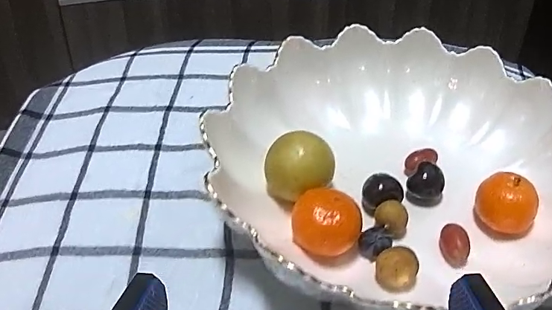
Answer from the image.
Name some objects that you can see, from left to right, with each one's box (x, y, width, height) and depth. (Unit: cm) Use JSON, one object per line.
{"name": "green round fruit", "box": [264, 131, 71, 72], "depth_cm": 29.0}
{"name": "blueberry", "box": [358, 225, 35, 36], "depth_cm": 28.1}
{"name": "blueberry", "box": [361, 172, 44, 43], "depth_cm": 30.5}
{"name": "blueberry", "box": [407, 161, 38, 45], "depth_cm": 31.5}

